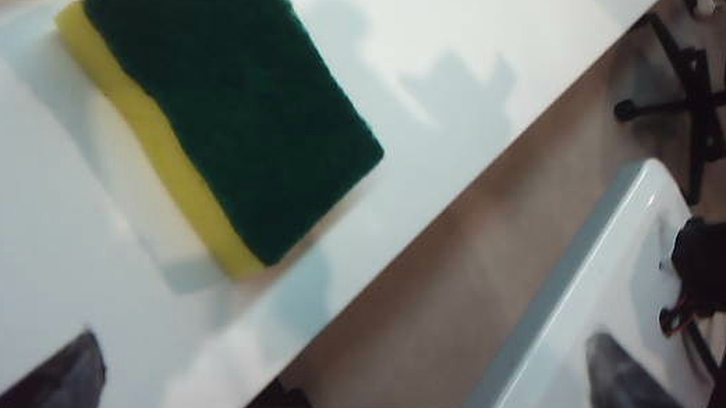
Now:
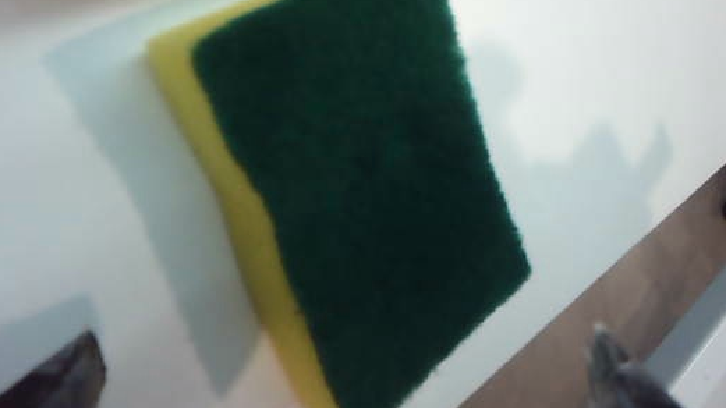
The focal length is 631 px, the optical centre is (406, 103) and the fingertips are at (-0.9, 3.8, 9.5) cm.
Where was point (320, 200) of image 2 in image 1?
[201, 102]
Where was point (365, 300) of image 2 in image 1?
[252, 170]
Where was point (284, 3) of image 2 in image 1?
out of view
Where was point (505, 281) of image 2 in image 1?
[364, 159]
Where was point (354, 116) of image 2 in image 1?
[213, 44]
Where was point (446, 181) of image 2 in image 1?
[298, 89]
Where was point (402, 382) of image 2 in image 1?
[294, 229]
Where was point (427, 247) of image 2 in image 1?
[293, 135]
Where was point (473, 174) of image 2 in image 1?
[319, 84]
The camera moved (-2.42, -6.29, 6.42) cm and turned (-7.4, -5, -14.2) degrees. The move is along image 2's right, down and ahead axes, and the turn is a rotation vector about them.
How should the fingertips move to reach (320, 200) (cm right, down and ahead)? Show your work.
Same point in image 1: (201, 102)
Lens distortion: small
Corrected for the turn = (201, 102) rotated by (7.4, 5, 14.2) degrees = (274, -21)
Disparity in y = -21 - 200 = -221 px
Pixels from centre = -21 - 103 = -124 px
Depth = (focal length · move down - pixels from centre · move ahead) / disparity = (631 · (-6.29) - (-124) · 6.42) / (-221) = (-3968.99 - (-796.08)) / (-221) = -3172.91 / (-221) = 14.4 cm
Right of the camera = (x - centre x) · depth / focal length = (320 - 406) · 14.4 / 631 = -2.0 cm
Down from the camera = (y - centre y) · depth / focal length = (200 - 103) · 14.4 / 631 = 2.2 cm
Offset = (right, down, depth) - fingertips = (-2.0, 2.2, 14.4) - (-0.9, 3.8, 9.5) = (-1.1, -1.6, 4.9) cm
Between the fingers? no
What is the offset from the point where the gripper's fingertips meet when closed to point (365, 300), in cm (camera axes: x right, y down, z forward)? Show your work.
Same point in image 1: (252, 170)
Lens distortion: small
Corrected for the turn = (252, 170) rotated by (7.4, 5, 14.2) degrees = (308, 56)
Disparity in y = 56 - 300 = -244 px
Pixels from centre = 56 - 103 = -47 px
Depth = (focal length · move down - pixels from centre · move ahead) / disparity = (631 · (-6.29) - (-47) · 6.42) / (-244) = (-3968.99 - (-301.74)) / (-244) = -3667.25 / (-244) = 15.0 cm
Right of the camera = (x - centre x) · depth / focal length = (365 - 406) · 15.0 / 631 = -1.0 cm
Down from the camera = (y - centre y) · depth / focal length = (300 - 103) · 15.0 / 631 = 4.7 cm
Offset = (right, down, depth) - fingertips = (-1.0, 4.7, 15.0) - (-0.9, 3.8, 9.5) = (-0.1, 0.9, 5.5) cm
Between the fingers? no
